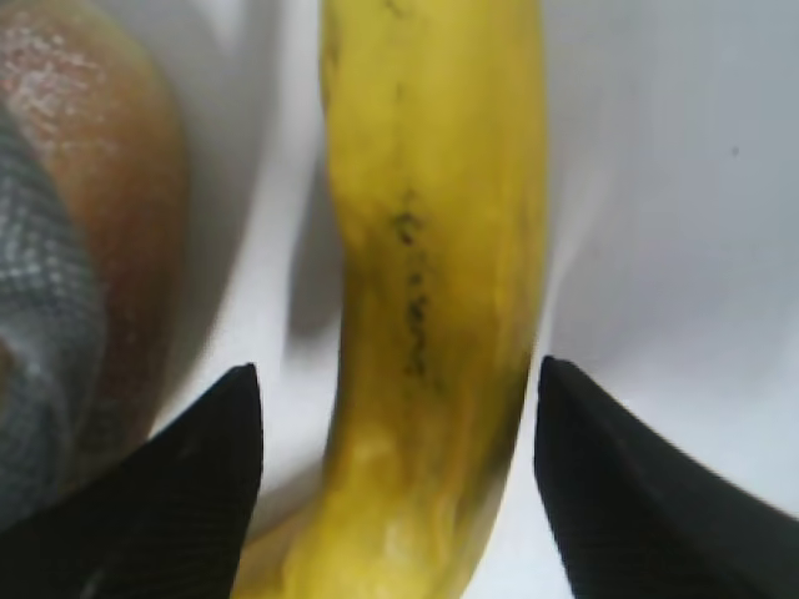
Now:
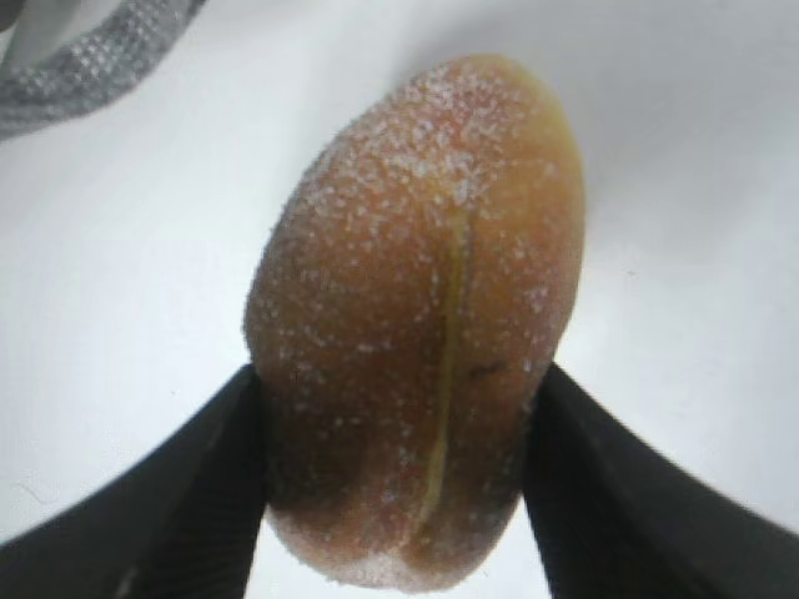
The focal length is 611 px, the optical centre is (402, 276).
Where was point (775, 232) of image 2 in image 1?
out of view
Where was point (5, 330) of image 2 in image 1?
out of view
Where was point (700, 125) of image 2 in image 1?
[728, 279]
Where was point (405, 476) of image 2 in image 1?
moved
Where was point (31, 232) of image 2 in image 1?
out of view
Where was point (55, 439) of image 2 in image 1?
out of view
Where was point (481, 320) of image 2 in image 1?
moved
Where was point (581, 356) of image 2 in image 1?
hidden
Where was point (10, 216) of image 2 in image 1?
out of view
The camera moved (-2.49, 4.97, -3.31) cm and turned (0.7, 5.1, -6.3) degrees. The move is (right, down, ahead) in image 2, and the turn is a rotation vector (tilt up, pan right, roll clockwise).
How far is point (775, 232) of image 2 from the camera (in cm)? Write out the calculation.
Match in image 1: out of view, so can't triangulate
Depth ≈ 17.2 cm
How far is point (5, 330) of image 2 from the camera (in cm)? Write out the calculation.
Match in image 1: out of view, so can't triangulate
Depth ≈ 21.7 cm
